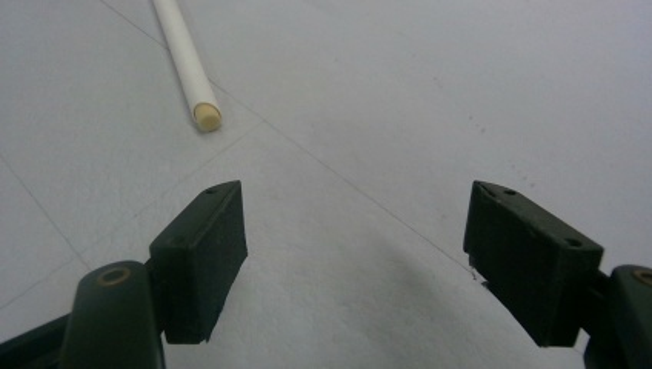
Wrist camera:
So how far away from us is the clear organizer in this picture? I can't tell, because I don't see any clear organizer.
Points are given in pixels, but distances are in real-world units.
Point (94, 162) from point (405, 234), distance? around 13.5 cm
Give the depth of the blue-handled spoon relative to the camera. I can't find the blue-handled spoon in this picture.
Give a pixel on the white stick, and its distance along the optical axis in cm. (183, 62), 16.8 cm
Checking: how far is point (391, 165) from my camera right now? around 15.2 cm
